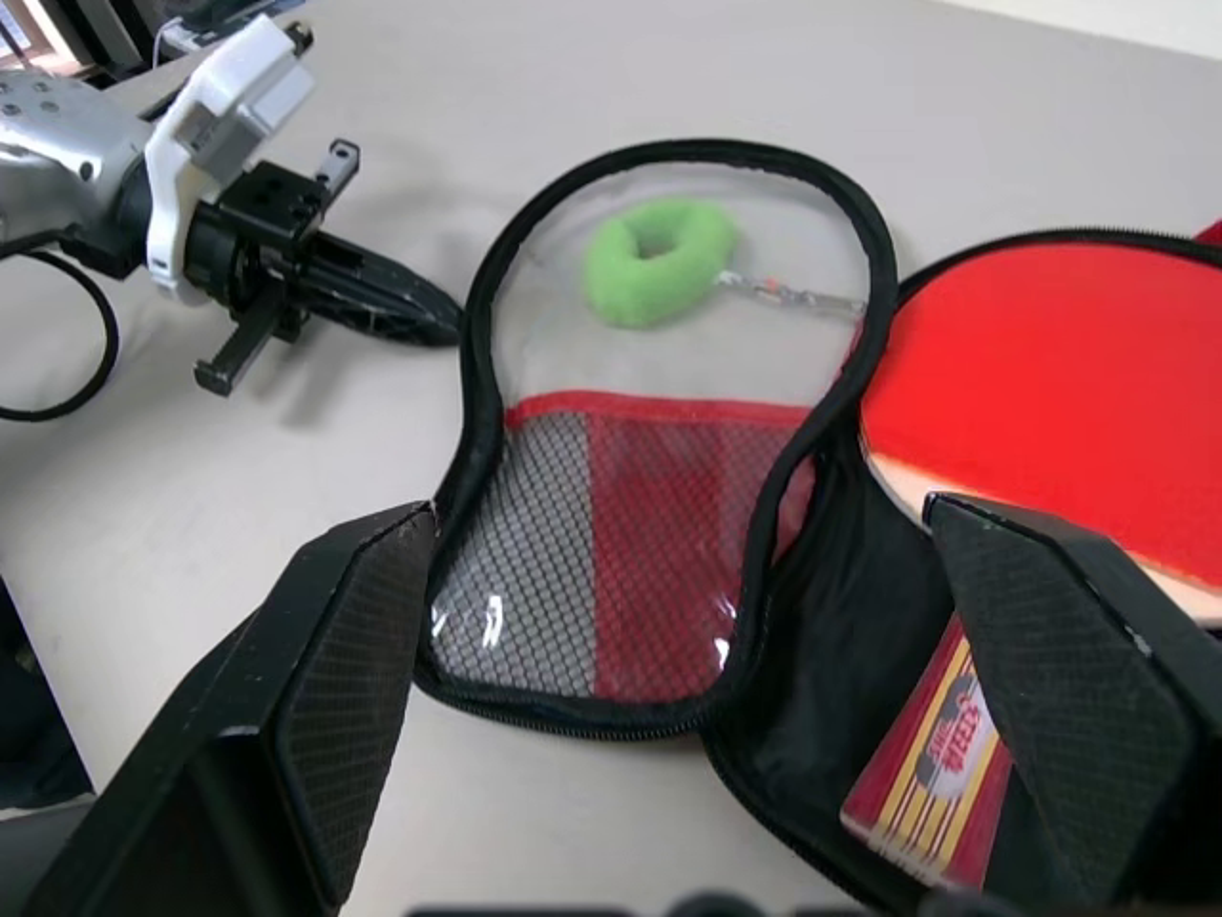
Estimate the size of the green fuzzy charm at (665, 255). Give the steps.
Actual span: about 7.6 cm
Edges: (587, 292), (734, 223)
Apparent span = sqrt((734 - 587)^2 + (292 - 223)^2) = 162 px
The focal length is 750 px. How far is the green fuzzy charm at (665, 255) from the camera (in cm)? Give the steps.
Distance = focal length * actual span / apparent span = 750 * 7.6 / 162 = 35.2 cm
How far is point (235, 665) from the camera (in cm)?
6.5
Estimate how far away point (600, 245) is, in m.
0.351
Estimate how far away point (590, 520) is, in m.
0.266
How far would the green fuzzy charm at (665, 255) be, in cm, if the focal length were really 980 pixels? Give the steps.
Distance = focal length * actual span / apparent span = 980 * 7.6 / 162 = 46.0 cm
